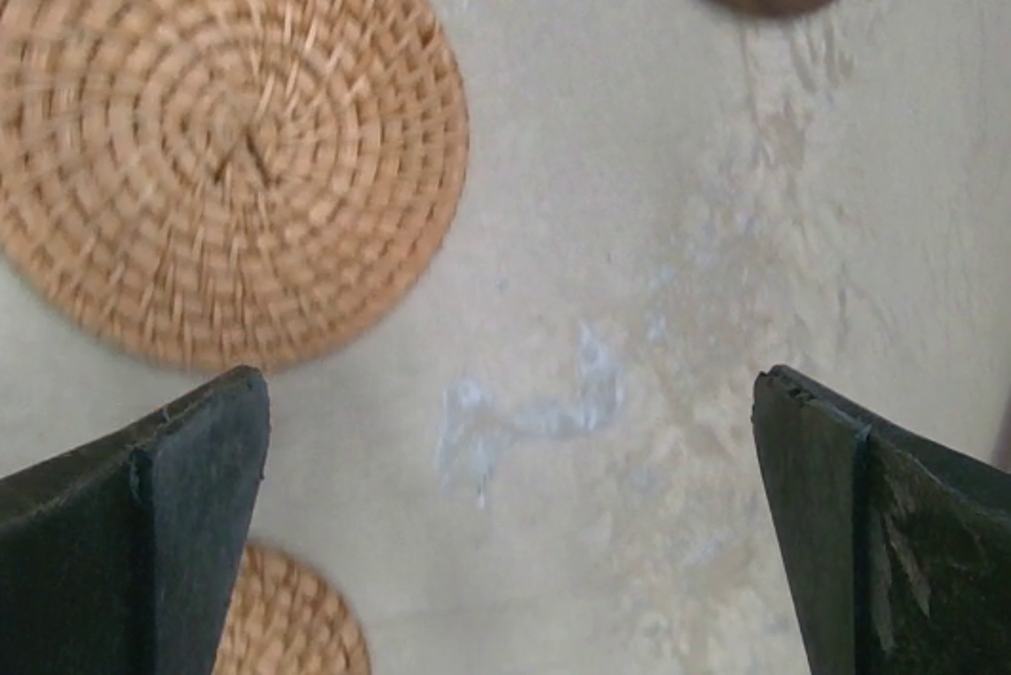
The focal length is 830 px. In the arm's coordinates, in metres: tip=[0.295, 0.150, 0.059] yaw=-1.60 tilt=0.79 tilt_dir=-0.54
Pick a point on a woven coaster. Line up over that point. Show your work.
Woven coaster: pixel (211, 111)
Spot straight below the gripper: (410, 314)
Gap right in the picture ≈ -0.042 m
Gap up in the picture ≈ 0.048 m
Picture right, in the arm's axes = (cos(yaw), sin(yaw)) = (cos(-1.60), sin(-1.60)) = (-0.029, -1.000)
Picture up, in the arm's axes = (-sin(yaw), cos(yaw)) = (1.000, -0.029)
Move = gap right · picture right + gap up · picture up = -0.042 · (-0.029, -1.000) + 0.048 · (1.000, -0.029) = (0.049, 0.041) m
New position = tip + move = (0.295, 0.150) + (0.049, 0.041) = (0.344, 0.191) m
Distance to move = √(0.049² + 0.041²) = 0.064 m
Lined up to begin with (within 0.02 m)? 0.064 ≥ 0.02, so no
